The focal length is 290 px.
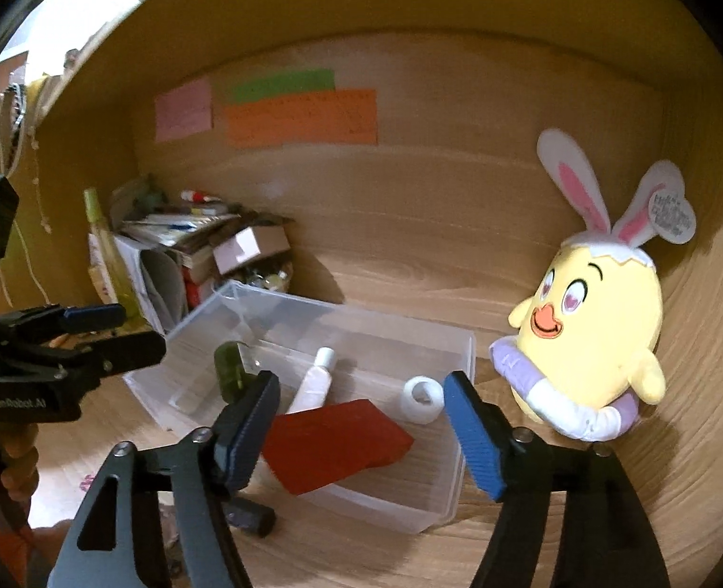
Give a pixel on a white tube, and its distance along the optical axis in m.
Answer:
(315, 380), 0.263 m

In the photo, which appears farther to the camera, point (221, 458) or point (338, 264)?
point (338, 264)

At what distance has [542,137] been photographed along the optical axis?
0.700 ft

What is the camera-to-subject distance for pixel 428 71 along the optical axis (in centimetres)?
22.5

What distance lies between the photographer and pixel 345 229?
1.148ft

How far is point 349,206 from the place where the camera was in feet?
1.09

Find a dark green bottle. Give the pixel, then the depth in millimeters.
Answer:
(229, 370), 232 millimeters

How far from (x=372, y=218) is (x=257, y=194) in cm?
16.3

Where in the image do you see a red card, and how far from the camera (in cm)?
(332, 444), 16.4 cm

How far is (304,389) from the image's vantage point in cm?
26.0

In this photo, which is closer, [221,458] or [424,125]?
[221,458]

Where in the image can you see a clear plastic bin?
(465, 368)

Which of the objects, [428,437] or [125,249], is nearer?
[428,437]

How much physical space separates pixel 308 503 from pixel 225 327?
20.0 centimetres

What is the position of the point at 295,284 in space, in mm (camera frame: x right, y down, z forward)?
(-94, -15, 414)

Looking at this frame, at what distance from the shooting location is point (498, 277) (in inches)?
12.35

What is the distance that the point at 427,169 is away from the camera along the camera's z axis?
28.3cm

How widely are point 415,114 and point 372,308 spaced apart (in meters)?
0.25

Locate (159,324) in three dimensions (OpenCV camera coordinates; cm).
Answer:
(-26.4, 3.8, 31.7)

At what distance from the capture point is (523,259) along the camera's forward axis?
0.29 metres

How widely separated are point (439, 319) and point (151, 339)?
1.055 ft

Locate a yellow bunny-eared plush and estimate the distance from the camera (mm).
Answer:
(598, 340), 159 mm

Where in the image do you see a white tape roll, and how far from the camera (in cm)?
(423,399), 24.6 cm
